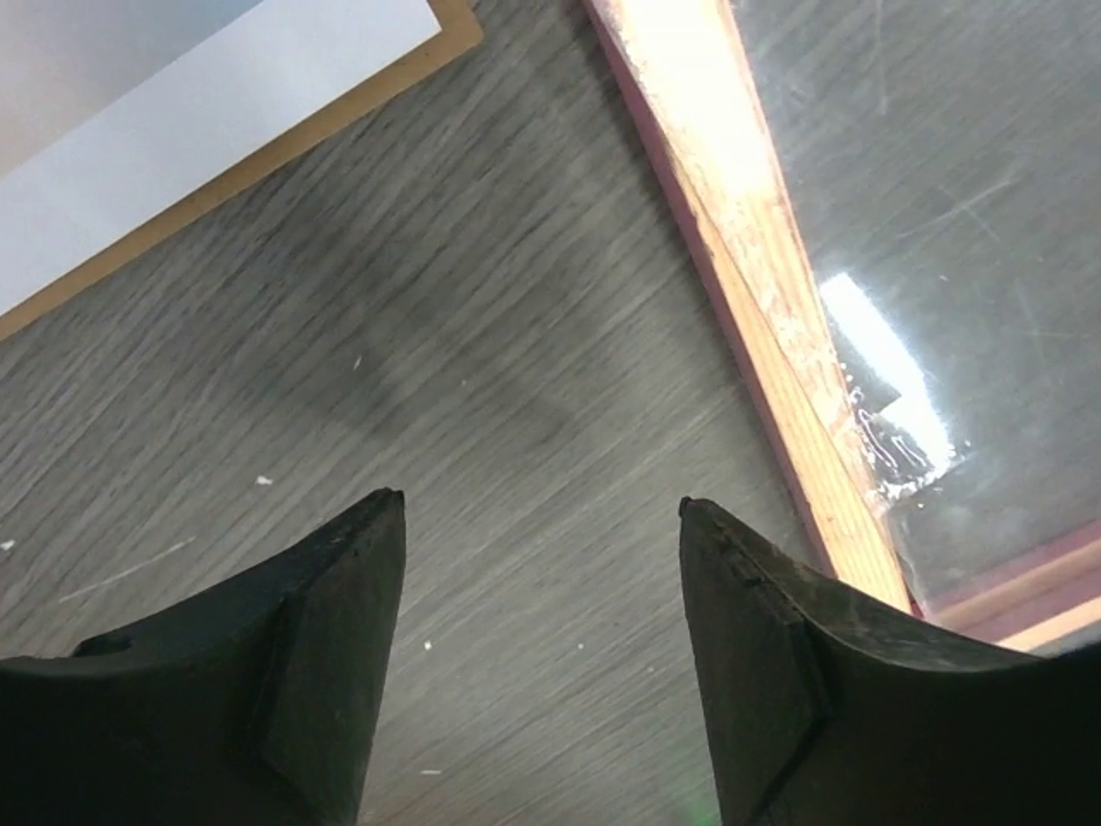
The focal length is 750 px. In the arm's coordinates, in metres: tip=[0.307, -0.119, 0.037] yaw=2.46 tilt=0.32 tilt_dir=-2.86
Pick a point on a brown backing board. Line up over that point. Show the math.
Brown backing board: pixel (458, 35)
Spot straight below the gripper: (521, 439)
Gap right in the image ≈ -0.008 m
Gap up in the image ≈ 0.083 m
Image right, in the arm's axes = (cos(yaw), sin(yaw)) = (cos(2.46), sin(2.46)) = (-0.777, 0.630)
Image up, in the arm's axes = (-sin(yaw), cos(yaw)) = (-0.630, -0.777)
Move = gap right * image right + gap up * image up = -0.008 * (-0.777, 0.630) + 0.083 * (-0.630, -0.777) = (-0.046, -0.070) m
New position = tip + move = (0.307, -0.119) + (-0.046, -0.070) = (0.261, -0.189) m
Distance to move = sqrt((-0.046)^2 + (-0.070)^2) = 0.084 m
Lined up already (within 0.02 m)? 0.084 >= 0.02, so no
